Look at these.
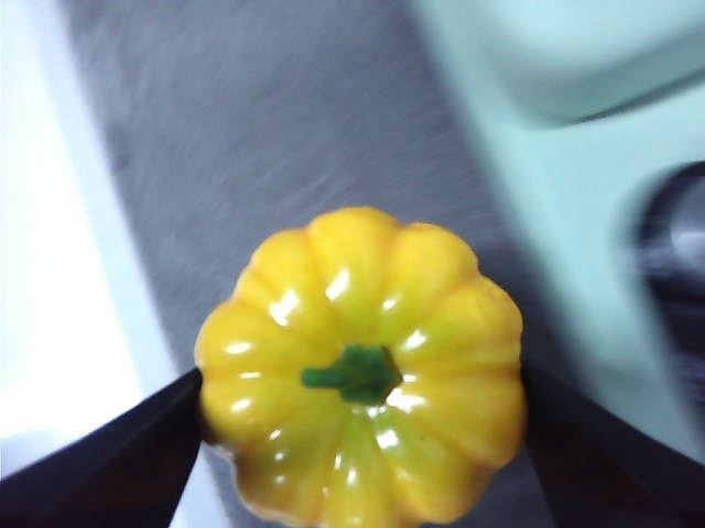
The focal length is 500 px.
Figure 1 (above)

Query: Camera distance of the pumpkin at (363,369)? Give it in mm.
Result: Close to 96 millimetres.
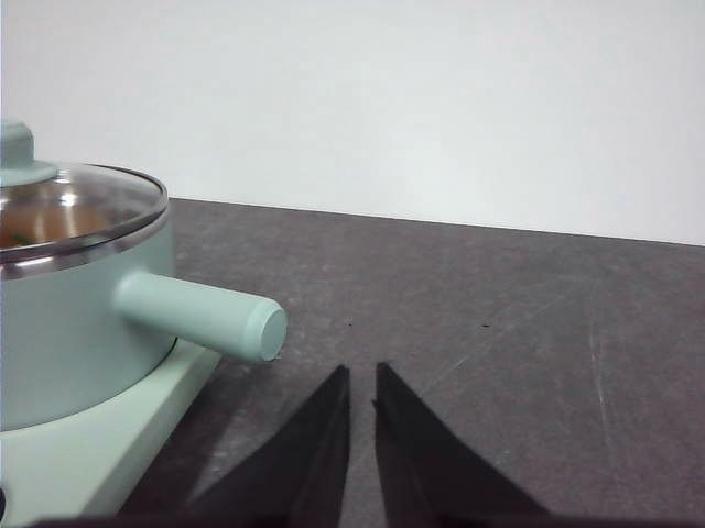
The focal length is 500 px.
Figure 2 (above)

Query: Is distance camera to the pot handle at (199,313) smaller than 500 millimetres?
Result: Yes.
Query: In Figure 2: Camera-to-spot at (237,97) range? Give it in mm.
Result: That's 714 millimetres.
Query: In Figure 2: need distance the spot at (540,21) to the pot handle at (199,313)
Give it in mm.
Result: They're about 595 millimetres apart.
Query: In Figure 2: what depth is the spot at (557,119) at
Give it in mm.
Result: It's 671 millimetres away.
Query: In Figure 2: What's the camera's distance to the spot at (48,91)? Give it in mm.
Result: Roughly 746 millimetres.
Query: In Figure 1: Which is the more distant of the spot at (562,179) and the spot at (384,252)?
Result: The spot at (562,179) is further away.
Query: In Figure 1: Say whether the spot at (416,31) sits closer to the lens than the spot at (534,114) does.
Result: No.
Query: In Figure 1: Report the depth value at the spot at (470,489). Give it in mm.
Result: It's 92 millimetres away.
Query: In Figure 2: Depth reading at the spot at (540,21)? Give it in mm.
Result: It's 629 millimetres away.
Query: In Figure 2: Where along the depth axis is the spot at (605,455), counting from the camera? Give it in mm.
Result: Approximately 325 millimetres.
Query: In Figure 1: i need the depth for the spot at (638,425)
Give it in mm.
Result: 140 millimetres or so.
